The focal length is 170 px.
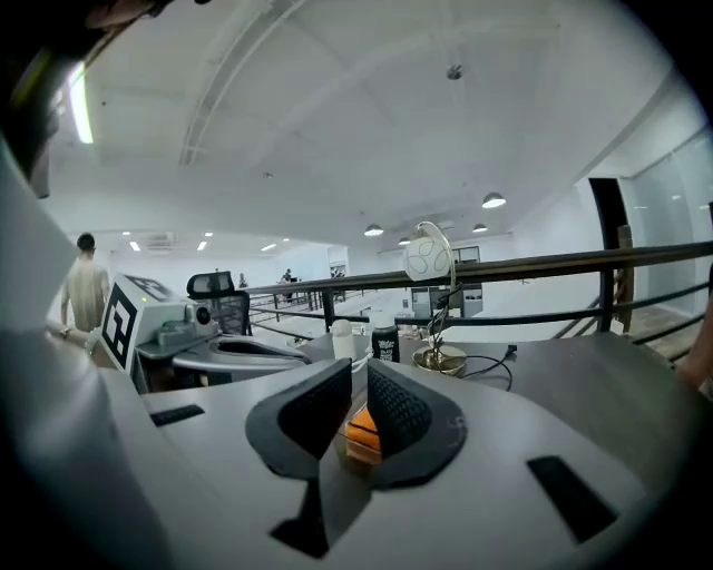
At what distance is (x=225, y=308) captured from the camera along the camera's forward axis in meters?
0.96

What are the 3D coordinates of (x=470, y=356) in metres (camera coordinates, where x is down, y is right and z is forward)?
(0.202, 0.304, 0.381)

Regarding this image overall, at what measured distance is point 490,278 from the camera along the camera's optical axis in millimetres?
523

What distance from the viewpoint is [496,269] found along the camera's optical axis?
1.651 ft

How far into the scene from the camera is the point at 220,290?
3.201 ft

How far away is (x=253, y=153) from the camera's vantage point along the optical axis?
2229 millimetres

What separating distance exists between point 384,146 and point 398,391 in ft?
11.88

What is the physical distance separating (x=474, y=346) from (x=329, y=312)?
778 mm

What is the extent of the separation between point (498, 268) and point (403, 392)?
0.66 m

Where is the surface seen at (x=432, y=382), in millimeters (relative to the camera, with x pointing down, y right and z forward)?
(49, 36, 70)

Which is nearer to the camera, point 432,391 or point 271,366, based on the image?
point 432,391

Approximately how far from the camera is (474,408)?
0.148 ft

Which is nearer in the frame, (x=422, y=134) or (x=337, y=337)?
(x=337, y=337)

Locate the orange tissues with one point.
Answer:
(360, 429)

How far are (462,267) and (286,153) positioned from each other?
3.37 metres

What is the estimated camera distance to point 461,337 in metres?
0.60

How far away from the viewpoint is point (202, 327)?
121mm

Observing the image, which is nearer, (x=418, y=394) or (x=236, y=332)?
(x=418, y=394)
